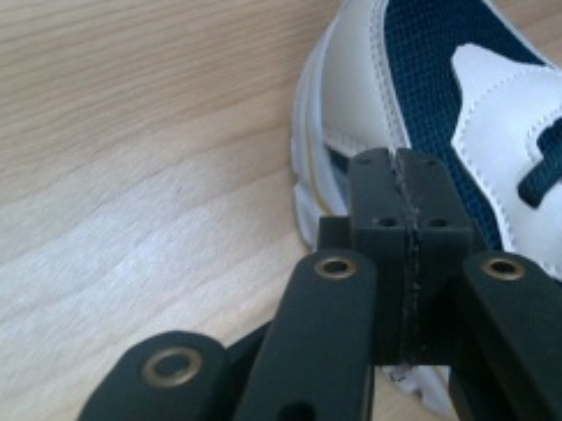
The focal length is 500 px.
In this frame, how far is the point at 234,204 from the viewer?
5.73 inches

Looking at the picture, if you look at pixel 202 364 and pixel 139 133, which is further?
pixel 139 133

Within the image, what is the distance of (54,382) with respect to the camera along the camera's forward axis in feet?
0.401

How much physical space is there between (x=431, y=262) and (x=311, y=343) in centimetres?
2.9

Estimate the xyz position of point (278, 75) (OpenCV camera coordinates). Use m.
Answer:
(0.000, -0.044, 0.163)

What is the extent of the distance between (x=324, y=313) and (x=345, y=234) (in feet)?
0.089

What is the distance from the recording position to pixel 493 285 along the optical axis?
70 mm

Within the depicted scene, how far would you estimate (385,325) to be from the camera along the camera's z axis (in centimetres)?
8.4

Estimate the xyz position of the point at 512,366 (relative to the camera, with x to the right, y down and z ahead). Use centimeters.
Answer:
(2.8, 1.9, 5.7)

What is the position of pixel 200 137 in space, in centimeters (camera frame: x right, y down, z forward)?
(-2.3, -2.1, 15.0)

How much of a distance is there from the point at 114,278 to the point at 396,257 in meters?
0.079

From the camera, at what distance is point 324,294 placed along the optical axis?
71mm

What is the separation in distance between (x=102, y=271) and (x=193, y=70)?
0.065m

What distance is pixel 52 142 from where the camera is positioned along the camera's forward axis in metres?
0.140

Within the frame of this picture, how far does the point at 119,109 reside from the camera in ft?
0.481

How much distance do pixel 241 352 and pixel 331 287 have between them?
0.015 metres

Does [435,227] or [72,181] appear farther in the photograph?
[72,181]

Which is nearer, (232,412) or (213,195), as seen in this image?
(232,412)

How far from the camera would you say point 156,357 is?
0.066m

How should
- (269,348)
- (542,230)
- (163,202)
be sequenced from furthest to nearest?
1. (163,202)
2. (542,230)
3. (269,348)

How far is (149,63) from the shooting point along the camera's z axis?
0.154 metres

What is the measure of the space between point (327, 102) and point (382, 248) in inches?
2.81

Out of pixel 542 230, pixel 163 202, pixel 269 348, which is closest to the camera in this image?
pixel 269 348
